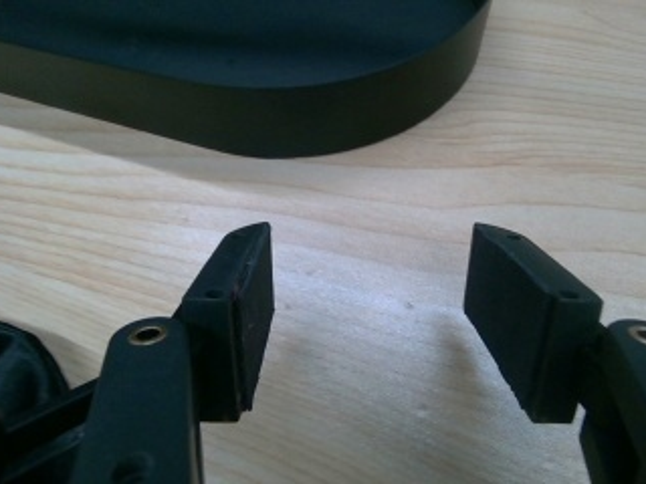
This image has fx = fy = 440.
Distance from camera: which is greater, point <592, 49> or point <586, 138>? point <592, 49>
Which has more distance from the camera: point <319, 402> or point <614, 372>? point <319, 402>
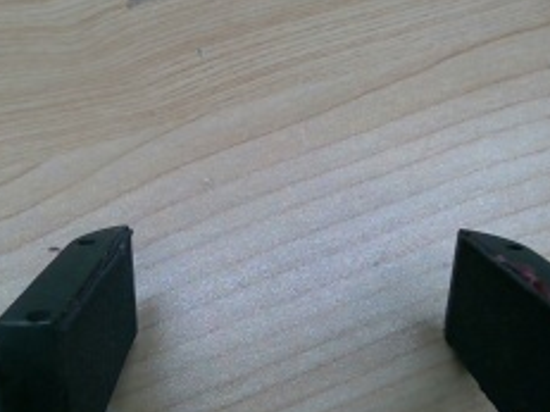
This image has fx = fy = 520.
Distance from camera: which is greater, point <101, 151> or point <103, 344>? point <101, 151>
Which has more distance from the camera: point <367, 296> or point <544, 125>? point <544, 125>
